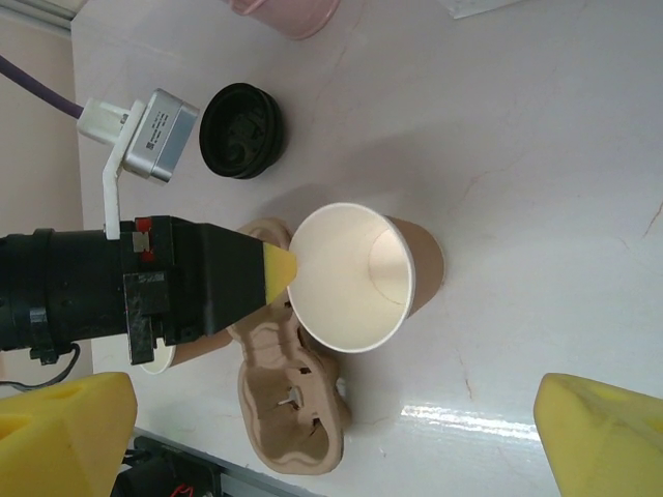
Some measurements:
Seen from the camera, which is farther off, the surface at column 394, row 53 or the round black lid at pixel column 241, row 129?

The round black lid at pixel column 241, row 129

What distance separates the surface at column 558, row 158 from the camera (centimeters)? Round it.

~25 cm

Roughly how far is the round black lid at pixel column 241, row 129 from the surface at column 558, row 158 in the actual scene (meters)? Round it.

~0.29 m

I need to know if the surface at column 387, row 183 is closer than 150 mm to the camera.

No

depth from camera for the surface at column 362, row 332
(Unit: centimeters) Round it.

~25 cm

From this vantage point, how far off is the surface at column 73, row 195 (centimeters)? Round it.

~75 cm

